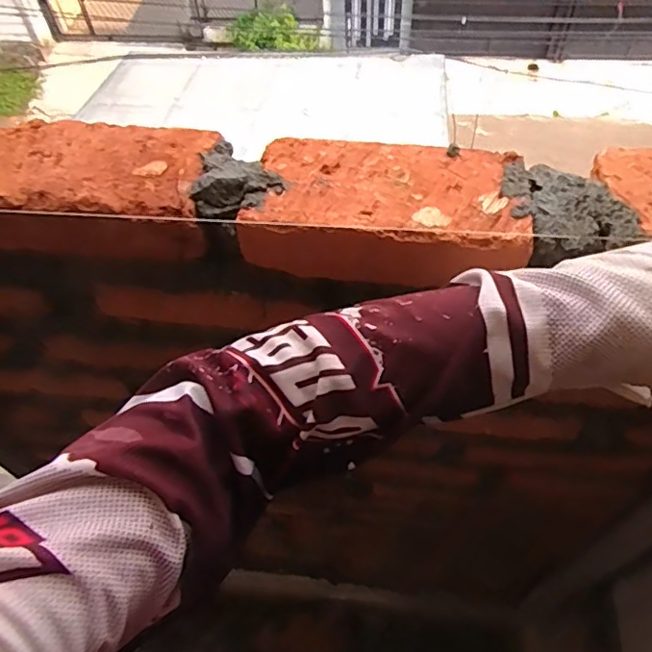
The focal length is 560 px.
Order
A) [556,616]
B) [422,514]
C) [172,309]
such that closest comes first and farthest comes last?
[172,309] → [422,514] → [556,616]

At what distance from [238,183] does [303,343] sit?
151 millimetres

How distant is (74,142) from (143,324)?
0.156 m

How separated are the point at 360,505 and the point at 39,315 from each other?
0.517 metres

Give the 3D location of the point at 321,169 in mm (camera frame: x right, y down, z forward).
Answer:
(-3, -112, 402)

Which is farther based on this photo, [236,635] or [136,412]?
[236,635]

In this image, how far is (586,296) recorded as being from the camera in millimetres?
266

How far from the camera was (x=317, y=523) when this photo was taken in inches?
36.84

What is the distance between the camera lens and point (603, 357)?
0.266 m

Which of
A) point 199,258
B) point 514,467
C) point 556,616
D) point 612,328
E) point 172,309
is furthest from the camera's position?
point 556,616

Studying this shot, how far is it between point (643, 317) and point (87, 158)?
377 millimetres

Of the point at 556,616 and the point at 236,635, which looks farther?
the point at 236,635

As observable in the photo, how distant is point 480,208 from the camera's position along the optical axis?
368 millimetres

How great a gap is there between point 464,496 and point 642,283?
0.554m

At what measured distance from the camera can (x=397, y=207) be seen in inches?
14.69

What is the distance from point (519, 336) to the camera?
10.54 inches

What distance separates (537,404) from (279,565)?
846mm

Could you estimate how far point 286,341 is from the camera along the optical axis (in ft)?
0.957

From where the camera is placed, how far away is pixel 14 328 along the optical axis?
523 mm

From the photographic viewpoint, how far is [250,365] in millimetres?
284

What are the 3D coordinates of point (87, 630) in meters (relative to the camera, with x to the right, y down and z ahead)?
(-0.095, 0.122, 0.224)

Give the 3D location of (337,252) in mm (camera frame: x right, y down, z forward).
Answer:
(8, -52, 392)

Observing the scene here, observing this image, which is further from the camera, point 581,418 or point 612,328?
point 581,418
